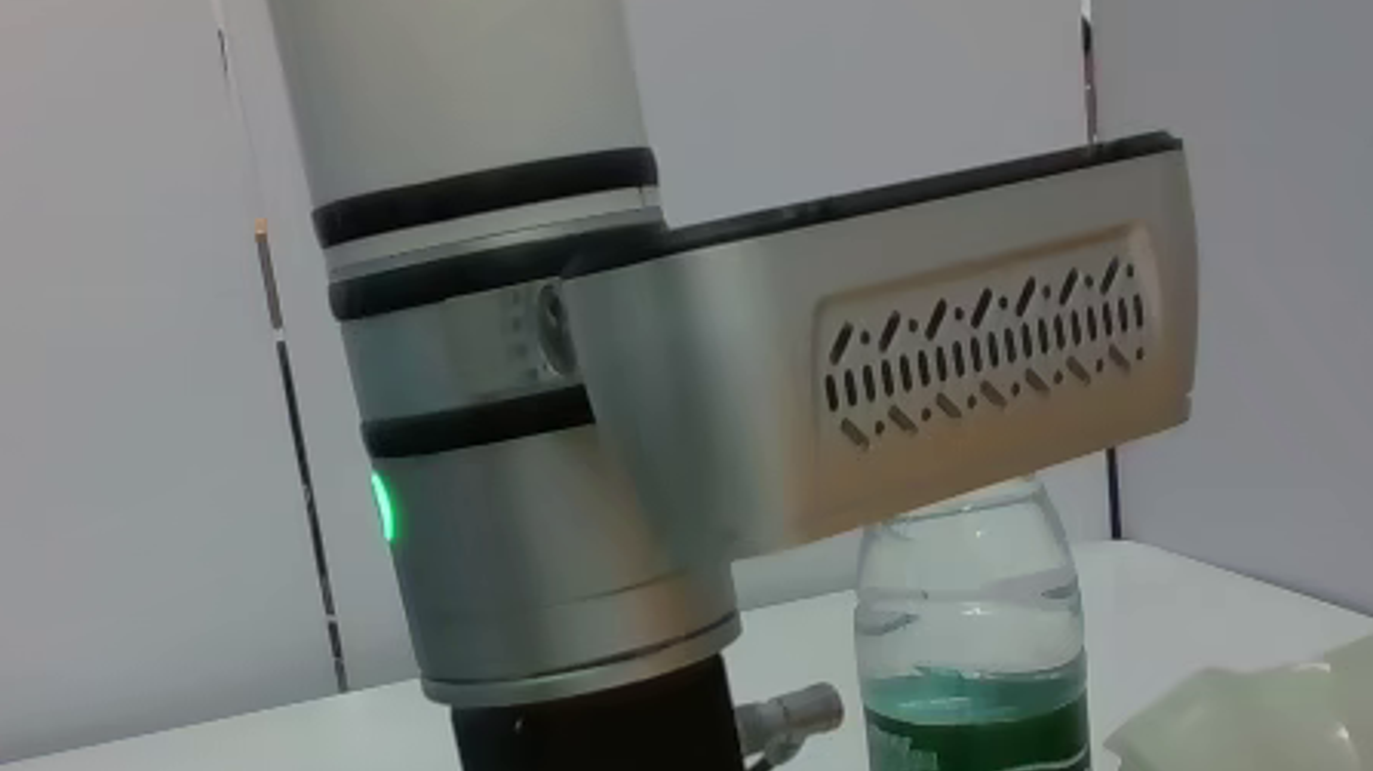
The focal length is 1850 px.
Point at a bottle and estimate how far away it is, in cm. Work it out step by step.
Location: (966, 612)
Edge pixels: (871, 753), (1085, 736)
Apparent size = √((1085 - 871)² + (753 - 736)²) = 215 px
Real size ≈ 5.6 cm
Depth = focal length × real size / apparent size = 1850 × 5.6 / 215 = 48.2 cm
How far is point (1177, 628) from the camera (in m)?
0.82
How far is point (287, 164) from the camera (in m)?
0.86
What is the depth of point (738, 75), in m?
0.89
